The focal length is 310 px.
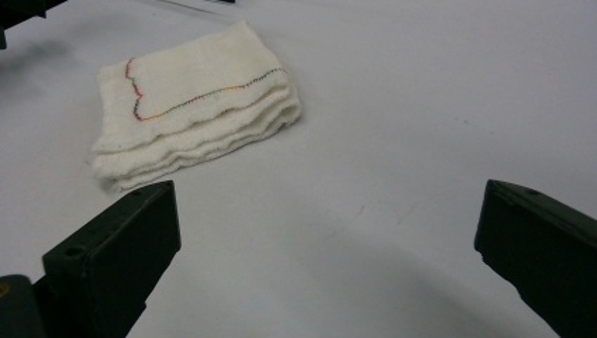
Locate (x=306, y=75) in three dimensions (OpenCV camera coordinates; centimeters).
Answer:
(0.6, -7.1, 23.2)

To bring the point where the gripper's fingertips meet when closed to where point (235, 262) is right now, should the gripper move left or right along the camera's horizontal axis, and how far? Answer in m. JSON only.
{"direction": "left", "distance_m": 0.039}

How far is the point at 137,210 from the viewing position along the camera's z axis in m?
0.07

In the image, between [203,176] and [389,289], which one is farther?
[203,176]

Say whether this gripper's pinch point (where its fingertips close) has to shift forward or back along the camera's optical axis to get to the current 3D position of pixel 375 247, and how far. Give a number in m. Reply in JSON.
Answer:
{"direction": "forward", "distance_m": 0.026}

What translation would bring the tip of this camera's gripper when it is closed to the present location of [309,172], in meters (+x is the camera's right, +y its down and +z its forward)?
(-0.003, -0.004, 0.061)

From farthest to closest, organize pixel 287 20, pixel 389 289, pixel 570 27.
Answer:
1. pixel 287 20
2. pixel 570 27
3. pixel 389 289

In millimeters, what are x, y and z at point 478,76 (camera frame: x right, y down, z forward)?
(114, -58, 192)

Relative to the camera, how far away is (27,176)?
8.99 inches

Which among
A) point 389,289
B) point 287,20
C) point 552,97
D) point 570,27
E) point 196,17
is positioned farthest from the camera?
point 196,17

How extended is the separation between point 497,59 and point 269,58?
0.15 m

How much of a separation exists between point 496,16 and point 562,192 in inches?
6.23

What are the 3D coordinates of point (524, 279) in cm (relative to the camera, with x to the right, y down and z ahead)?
(5.5, 2.7, 7.4)

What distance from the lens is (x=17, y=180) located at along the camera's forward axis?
0.747ft

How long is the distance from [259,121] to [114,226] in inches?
5.47

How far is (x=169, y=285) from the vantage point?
0.15m

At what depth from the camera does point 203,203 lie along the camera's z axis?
176 millimetres

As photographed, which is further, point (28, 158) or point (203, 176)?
point (28, 158)

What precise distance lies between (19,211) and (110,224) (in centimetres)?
20.1

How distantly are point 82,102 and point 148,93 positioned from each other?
98 millimetres

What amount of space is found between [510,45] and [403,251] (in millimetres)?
168

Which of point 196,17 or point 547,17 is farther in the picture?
point 196,17

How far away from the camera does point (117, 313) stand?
0.216 feet

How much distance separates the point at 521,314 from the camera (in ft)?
0.36

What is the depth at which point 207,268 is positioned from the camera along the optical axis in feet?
0.49

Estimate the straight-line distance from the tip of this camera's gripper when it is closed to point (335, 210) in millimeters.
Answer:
46

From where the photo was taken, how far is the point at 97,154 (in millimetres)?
209
